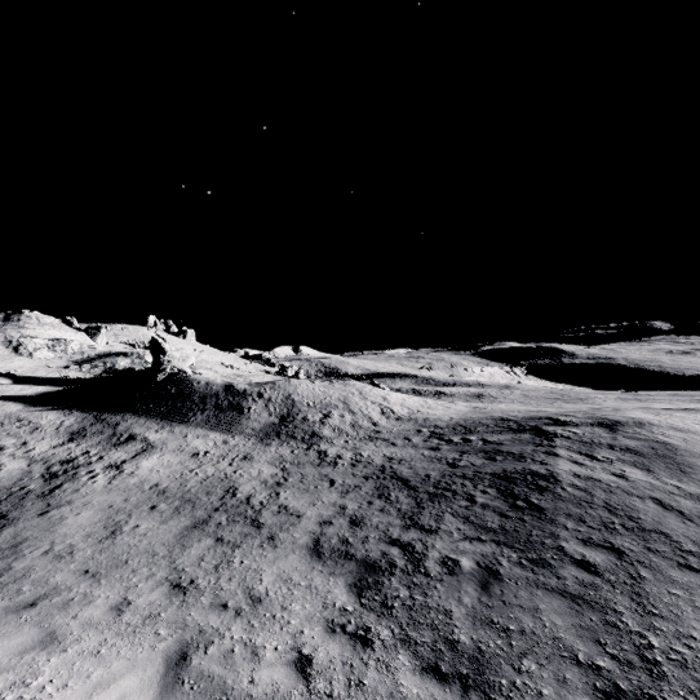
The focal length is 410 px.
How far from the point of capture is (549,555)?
8658 mm

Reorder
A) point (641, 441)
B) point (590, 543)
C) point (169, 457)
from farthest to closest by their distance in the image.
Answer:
point (169, 457)
point (641, 441)
point (590, 543)

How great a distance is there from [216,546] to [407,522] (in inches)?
197

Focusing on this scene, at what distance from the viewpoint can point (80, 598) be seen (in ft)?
28.0

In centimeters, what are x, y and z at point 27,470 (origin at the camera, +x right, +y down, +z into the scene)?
(-1424, 542, 1890)

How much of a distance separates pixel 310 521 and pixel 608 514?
7885 mm

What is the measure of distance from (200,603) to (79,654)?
1.95m

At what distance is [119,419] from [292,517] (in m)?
19.6

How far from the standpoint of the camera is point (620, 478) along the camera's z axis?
1241 centimetres

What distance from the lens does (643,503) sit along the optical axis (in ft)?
35.2

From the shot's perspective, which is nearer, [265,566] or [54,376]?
[265,566]

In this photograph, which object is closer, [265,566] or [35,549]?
[265,566]

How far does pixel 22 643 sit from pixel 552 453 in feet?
50.1

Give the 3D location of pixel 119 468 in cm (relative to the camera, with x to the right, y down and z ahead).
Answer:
(-1019, 531, 1874)

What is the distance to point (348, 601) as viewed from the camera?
7919mm

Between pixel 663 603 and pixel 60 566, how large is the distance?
501 inches

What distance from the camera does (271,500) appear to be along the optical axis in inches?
545

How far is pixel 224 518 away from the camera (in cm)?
1258

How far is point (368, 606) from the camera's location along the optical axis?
7734mm

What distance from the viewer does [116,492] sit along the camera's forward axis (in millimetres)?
15586

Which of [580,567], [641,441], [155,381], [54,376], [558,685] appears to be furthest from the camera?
[54,376]

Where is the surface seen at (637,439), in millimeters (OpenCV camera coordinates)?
(11482, 3632, 15977)

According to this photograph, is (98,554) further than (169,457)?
No
